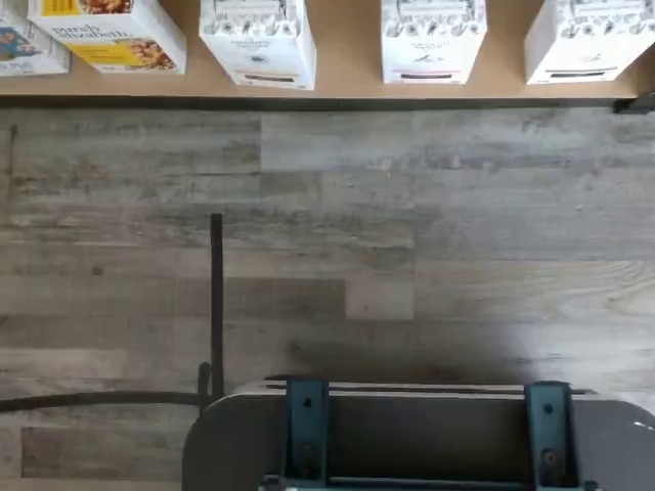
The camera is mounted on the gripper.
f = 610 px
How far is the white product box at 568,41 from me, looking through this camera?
The depth of the white product box at 568,41 is 72.8 cm.
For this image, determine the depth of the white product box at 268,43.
The camera is separated from the white product box at 268,43 by 75.9 cm.
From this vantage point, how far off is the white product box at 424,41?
The range from the camera to the white product box at 424,41 is 73.9 cm.
